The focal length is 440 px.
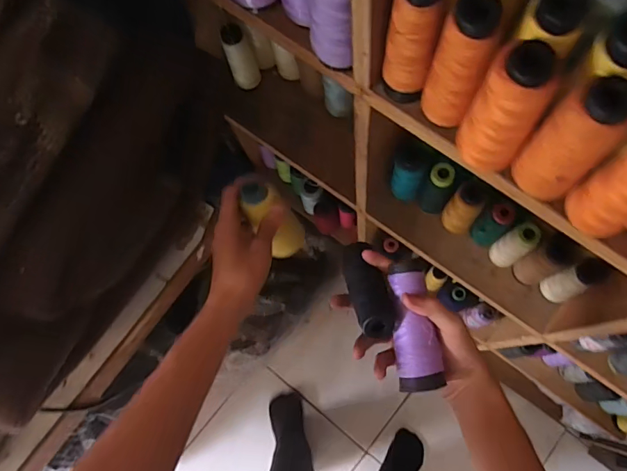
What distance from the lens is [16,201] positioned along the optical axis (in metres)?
0.394

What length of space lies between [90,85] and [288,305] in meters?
0.808

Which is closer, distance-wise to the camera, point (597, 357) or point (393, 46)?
point (393, 46)

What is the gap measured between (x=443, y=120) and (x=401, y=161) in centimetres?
25.5

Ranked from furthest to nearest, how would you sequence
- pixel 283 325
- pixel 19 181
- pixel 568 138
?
pixel 283 325, pixel 19 181, pixel 568 138

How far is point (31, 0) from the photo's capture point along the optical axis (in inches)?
13.22

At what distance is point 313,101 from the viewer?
0.746 m

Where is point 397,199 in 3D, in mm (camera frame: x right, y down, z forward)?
(133, -54, 677)

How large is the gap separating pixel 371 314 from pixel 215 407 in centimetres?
98.5

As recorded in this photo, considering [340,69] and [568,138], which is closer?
[568,138]

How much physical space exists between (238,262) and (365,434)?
3.271ft

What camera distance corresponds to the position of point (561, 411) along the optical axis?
102.8 cm

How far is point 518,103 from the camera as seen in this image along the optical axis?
0.938ft

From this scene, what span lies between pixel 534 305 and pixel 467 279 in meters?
0.107

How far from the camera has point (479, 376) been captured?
0.388 m

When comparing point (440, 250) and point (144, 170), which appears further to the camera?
point (440, 250)

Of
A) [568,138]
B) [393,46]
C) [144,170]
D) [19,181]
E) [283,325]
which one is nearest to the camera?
[568,138]

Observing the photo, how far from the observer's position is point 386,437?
1225 millimetres

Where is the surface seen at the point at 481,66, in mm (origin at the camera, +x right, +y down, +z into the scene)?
(114, -112, 293)

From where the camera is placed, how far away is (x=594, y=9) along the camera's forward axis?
0.892 feet

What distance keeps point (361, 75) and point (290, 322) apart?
0.901 m

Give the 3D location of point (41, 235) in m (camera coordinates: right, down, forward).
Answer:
(-0.232, 0.002, 0.415)

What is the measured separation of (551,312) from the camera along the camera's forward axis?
62.4 cm
